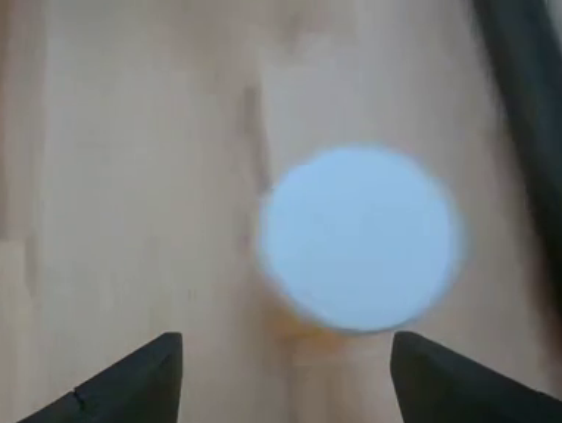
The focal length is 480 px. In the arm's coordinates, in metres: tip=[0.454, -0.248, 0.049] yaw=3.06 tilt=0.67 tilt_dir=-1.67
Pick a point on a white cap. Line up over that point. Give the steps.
White cap: at (361, 238)
Where the gripper would land: (272, 373)
Error right in the image ~ 0.015 m
Error up in the image ~ 0.024 m
Image right, in the arm's axes = (cos(yaw), sin(yaw)) = (cos(3.06), sin(3.06)) = (-0.997, 0.082)
Image up, in the arm's axes = (-sin(yaw), cos(yaw)) = (-0.082, -0.997)
Move = error right * image right + error up * image up = 0.015 * (-0.997, 0.082) + 0.024 * (-0.082, -0.997) = (-0.017, -0.023) m
New position = tip + move = (0.454, -0.248) + (-0.017, -0.023) = (0.437, -0.271) m
Distance to move = sqrt((-0.017)**2 + (-0.023)**2) = 0.029 m
Lined up to begin with (within 0.02 m)? 0.029 >= 0.02, so no
